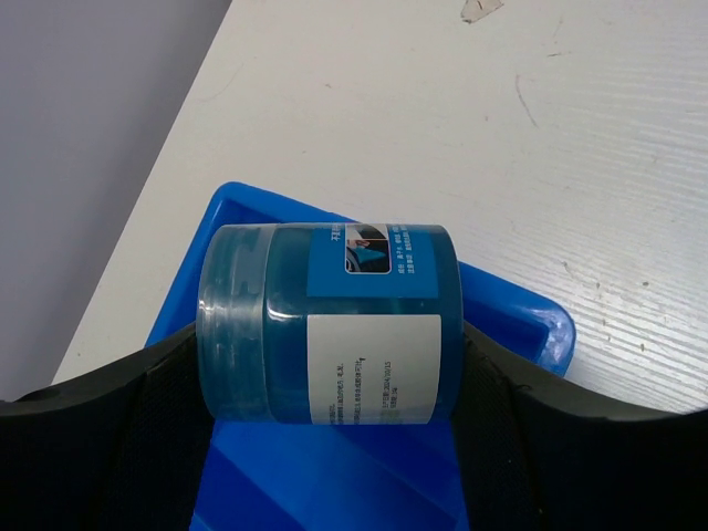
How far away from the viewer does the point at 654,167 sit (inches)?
8.7 inches

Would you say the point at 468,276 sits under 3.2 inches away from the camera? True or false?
False

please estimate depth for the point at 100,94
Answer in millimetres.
405 millimetres

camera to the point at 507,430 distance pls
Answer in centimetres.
8.2 centimetres

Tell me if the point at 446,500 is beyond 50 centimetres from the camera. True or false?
False

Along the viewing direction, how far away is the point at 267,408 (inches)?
4.5 inches

